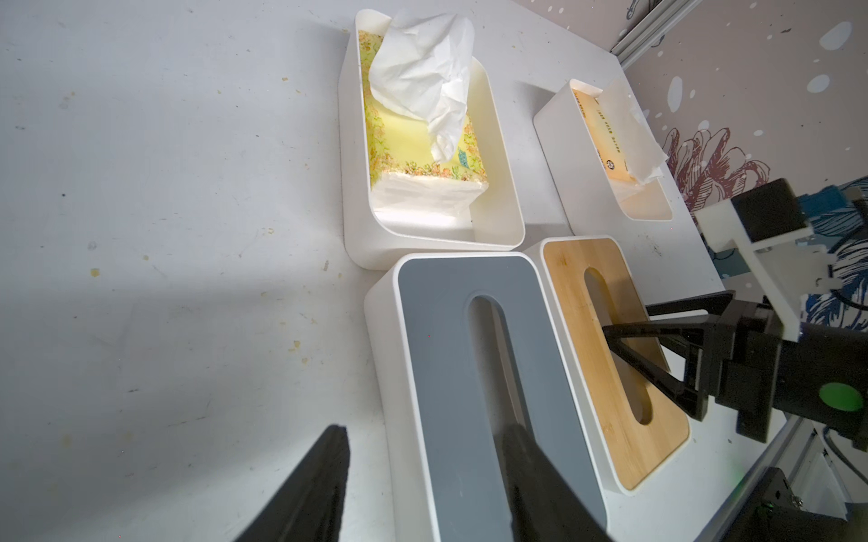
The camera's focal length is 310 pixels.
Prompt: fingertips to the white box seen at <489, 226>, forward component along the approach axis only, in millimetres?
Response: Roughly 189 mm

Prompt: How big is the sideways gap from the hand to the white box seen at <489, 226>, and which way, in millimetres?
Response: 54 mm to the right

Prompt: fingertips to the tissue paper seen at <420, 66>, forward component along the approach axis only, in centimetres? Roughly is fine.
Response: Roughly 20 cm

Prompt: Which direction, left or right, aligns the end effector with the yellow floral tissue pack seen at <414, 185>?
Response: Left

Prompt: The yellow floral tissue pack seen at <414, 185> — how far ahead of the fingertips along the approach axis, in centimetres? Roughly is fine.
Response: Roughly 16 cm

